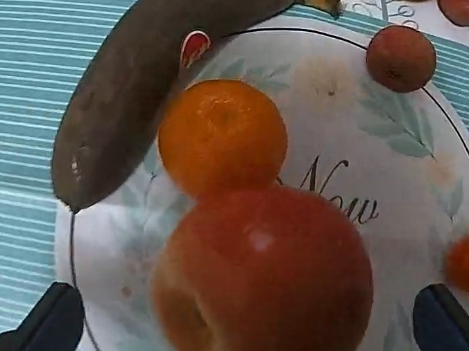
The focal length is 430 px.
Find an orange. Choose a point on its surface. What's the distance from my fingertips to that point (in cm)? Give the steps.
Where the fingertips would meet: pixel (242, 282), depth ≈ 13.1 cm
Orange: pixel (223, 134), depth ≈ 14.0 cm
Ahead = object depth - fingertip depth = 14.0 - 13.1 = 0.9 cm
Right of the fingertips ≈ -0.6 cm
Down from the fingertips ≈ -4.7 cm
Straight-line distance = sqrt(ahead^2 + right^2 + down^2) = sqrt(0.9^2 + (-0.6)^2 + (-4.7)^2) = 4.8 cm
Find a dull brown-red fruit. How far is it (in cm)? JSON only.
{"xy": [401, 57], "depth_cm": 17.3}
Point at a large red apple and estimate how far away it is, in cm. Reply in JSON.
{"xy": [262, 291], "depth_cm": 10.5}
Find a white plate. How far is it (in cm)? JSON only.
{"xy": [412, 145], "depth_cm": 19.1}
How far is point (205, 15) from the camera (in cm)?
15.8
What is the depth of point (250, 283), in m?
0.106
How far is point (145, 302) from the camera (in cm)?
15.6
